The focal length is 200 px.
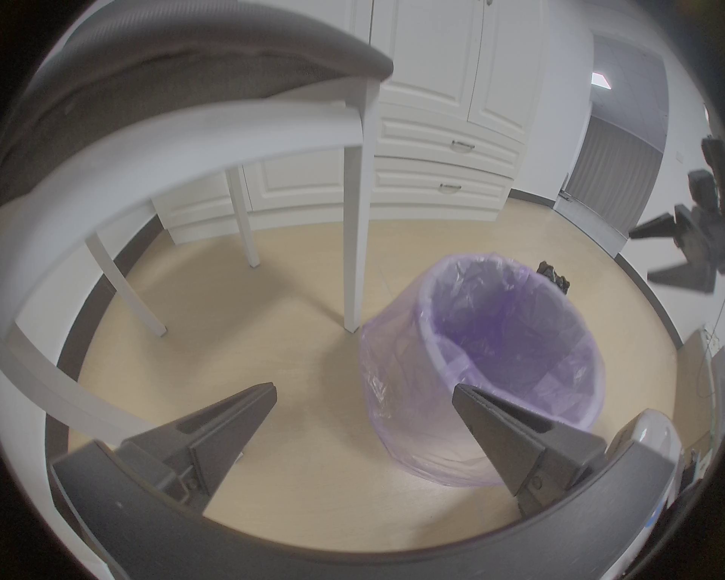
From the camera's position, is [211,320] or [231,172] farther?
[211,320]

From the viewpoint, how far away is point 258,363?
1.125 ft

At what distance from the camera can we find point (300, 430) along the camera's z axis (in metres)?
0.270

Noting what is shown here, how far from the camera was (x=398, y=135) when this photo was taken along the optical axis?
548 mm

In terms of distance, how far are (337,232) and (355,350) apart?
0.477 metres

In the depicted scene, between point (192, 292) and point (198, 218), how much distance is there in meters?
0.329

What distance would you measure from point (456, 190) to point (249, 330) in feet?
3.019

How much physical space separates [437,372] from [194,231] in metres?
0.920

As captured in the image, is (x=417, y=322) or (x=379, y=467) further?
(x=379, y=467)

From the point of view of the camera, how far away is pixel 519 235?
86.6 centimetres

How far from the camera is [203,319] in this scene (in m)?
0.399

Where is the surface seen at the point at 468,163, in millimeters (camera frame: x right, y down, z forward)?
(437, -527, 657)

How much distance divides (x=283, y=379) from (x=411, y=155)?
30.84 inches

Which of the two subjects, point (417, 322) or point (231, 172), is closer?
point (417, 322)

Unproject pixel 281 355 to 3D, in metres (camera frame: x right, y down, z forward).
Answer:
(-0.159, 0.128, 0.359)

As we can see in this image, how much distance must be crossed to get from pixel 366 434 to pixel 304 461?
0.109 metres

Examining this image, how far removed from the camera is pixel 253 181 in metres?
0.559

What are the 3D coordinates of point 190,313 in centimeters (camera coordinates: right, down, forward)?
(-44.9, 5.7, 40.6)

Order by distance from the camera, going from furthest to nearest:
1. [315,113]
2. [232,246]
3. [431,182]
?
[431,182] > [232,246] > [315,113]

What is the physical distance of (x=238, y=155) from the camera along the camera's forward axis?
8.7 cm

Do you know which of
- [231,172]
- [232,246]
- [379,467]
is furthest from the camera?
[232,246]

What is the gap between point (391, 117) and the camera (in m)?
0.499

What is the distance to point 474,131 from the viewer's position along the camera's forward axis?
559 millimetres
